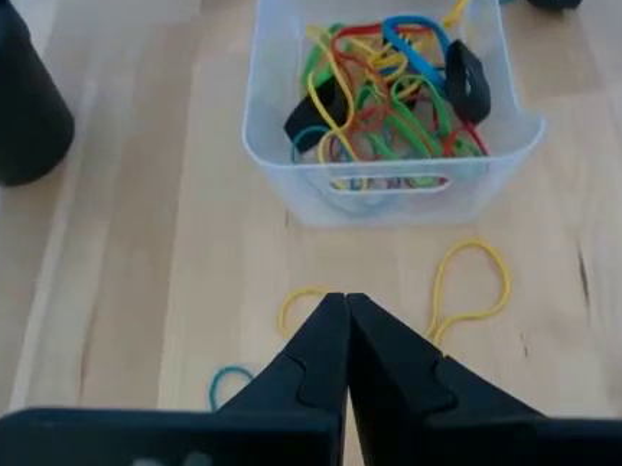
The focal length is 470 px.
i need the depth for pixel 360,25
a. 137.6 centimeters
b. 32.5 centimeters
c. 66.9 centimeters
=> b.
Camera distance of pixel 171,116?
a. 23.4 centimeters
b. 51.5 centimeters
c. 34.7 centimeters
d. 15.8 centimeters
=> c.
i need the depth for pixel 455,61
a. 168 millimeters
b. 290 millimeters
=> b.
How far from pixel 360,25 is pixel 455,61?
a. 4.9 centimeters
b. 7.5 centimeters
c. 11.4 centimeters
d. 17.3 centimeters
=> b.
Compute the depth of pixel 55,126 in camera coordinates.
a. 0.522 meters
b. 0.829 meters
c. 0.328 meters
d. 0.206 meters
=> c.
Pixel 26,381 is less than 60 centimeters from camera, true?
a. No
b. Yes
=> b.
